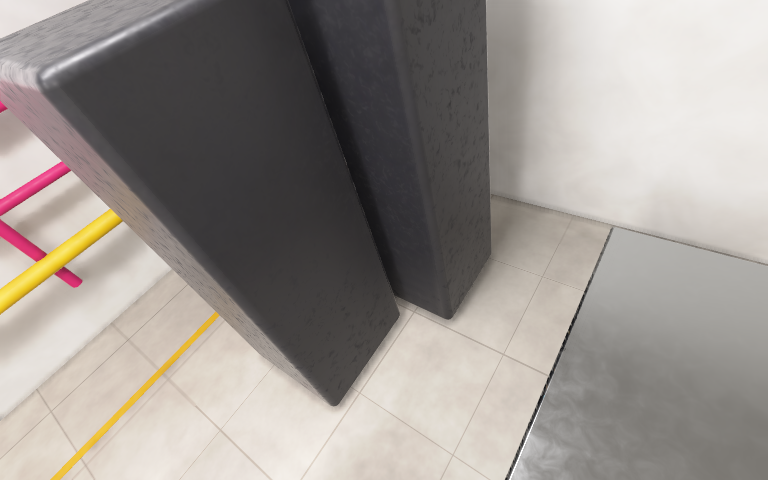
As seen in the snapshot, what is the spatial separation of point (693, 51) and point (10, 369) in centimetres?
434.1

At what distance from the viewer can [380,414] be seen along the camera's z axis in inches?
81.86

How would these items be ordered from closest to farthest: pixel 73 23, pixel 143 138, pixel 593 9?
pixel 143 138, pixel 73 23, pixel 593 9

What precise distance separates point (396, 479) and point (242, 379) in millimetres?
1141

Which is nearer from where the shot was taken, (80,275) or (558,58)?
(558,58)

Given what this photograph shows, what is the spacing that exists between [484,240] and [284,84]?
62.23 inches

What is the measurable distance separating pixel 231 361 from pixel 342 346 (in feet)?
3.257

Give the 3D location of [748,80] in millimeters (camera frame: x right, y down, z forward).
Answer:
(1582, -692, 1650)

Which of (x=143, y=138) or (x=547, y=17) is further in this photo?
(x=547, y=17)

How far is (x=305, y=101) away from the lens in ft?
4.251

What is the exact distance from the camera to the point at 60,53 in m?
0.812

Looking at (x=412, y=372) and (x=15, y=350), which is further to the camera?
(x=15, y=350)

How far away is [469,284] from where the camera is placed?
240.2 cm

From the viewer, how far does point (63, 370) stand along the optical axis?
9.126 ft

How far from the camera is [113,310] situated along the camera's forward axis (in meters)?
2.986

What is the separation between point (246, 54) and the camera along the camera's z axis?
107.7 cm

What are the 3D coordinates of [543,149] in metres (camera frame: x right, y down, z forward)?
(1.036, -0.588, 2.470)

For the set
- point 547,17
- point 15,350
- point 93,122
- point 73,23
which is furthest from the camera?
point 15,350

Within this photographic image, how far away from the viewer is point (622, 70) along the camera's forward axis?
1.897 metres

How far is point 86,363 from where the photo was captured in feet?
9.114

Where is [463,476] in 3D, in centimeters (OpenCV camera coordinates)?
(37.7, 112.3, 180.5)

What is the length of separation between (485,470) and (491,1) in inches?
93.36

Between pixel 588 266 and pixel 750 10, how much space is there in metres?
1.411
